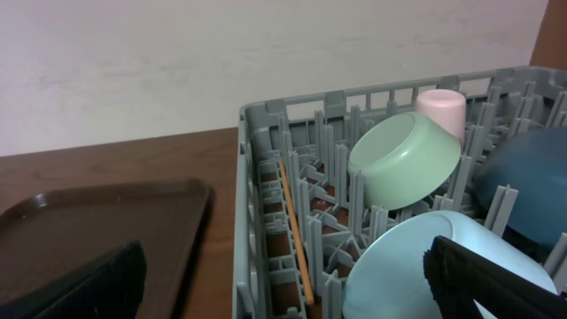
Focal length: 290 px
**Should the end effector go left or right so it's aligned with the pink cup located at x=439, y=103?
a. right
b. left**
a.

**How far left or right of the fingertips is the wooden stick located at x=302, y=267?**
right: 20 millimeters

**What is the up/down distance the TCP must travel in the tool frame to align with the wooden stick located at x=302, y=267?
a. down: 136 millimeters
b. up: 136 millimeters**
a.

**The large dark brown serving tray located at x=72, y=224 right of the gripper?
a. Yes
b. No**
b.

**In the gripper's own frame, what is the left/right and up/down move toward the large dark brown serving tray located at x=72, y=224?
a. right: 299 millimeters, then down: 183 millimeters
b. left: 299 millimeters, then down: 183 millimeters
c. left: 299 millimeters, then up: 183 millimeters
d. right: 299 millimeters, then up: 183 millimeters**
b.

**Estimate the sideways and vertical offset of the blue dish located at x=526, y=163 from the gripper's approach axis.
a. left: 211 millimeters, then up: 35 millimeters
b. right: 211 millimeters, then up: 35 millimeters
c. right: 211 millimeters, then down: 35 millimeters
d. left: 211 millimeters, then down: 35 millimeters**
c.

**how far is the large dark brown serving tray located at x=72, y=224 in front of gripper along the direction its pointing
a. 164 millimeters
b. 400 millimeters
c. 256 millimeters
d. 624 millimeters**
c.

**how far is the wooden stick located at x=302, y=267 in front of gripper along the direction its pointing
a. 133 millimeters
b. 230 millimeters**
a.

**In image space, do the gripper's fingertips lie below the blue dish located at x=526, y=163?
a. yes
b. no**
a.

